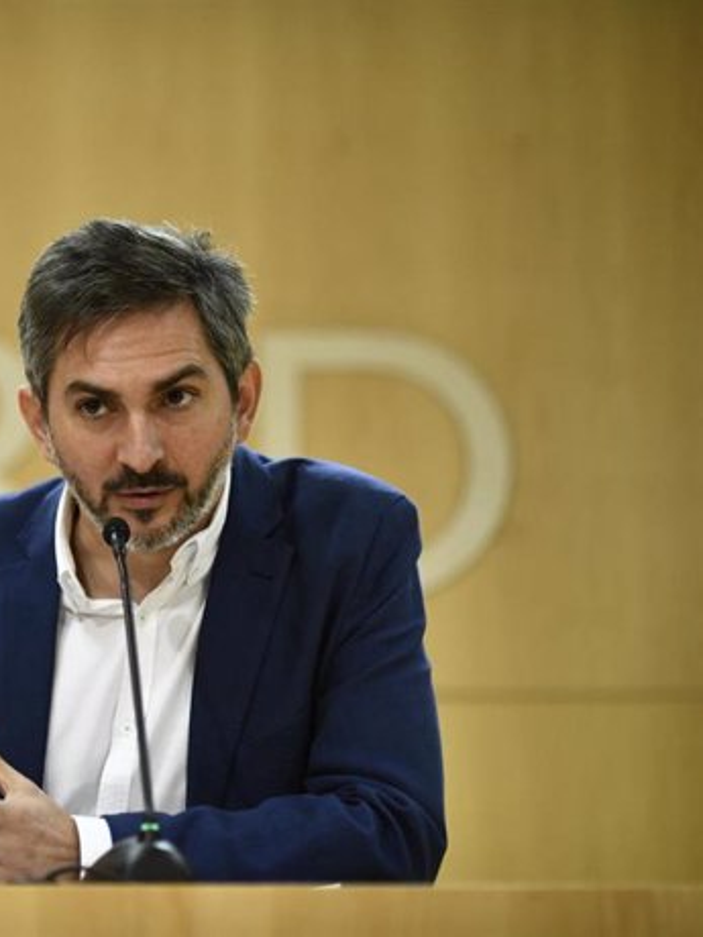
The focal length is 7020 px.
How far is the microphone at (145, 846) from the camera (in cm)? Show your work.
Edges: (125, 521), (106, 881)
True size across the view ≈ 24.3 cm
Apparent size = √((125 − 106)² + (881 − 521)²) = 361 px
Depth = focal length × true size / apparent size = 7020 × 24.3 / 361 = 472.5 cm
